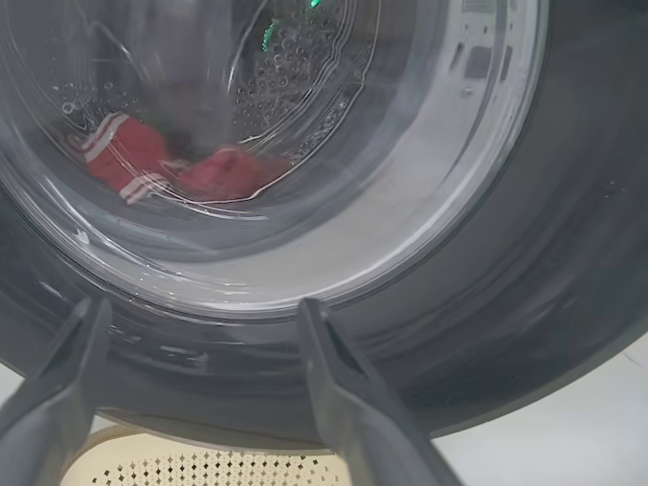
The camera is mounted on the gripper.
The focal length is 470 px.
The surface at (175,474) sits 42.1 cm from the camera.
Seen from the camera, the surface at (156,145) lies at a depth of 36.6 cm.
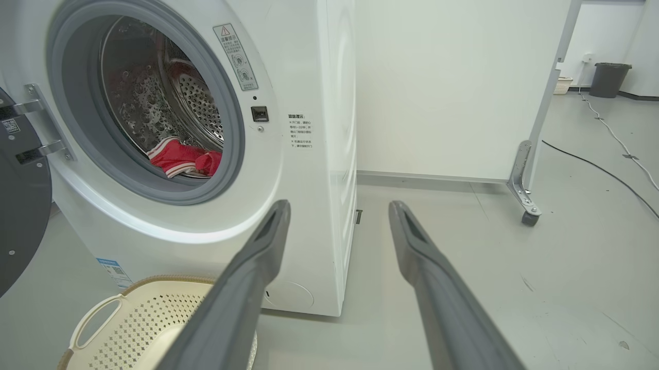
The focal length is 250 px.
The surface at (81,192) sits 45.9 cm from the camera.
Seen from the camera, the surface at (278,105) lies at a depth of 31.4 cm.
